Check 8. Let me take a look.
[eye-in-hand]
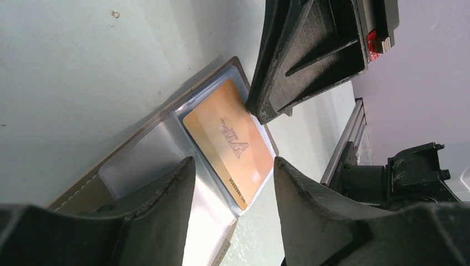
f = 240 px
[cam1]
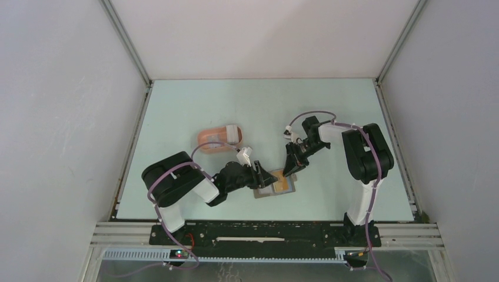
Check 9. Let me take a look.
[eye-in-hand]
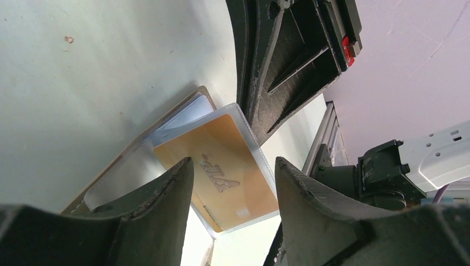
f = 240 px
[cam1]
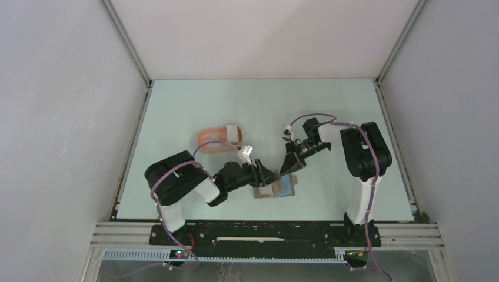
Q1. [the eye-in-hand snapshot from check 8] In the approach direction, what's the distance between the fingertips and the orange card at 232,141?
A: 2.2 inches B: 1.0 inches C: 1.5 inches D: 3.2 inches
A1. B

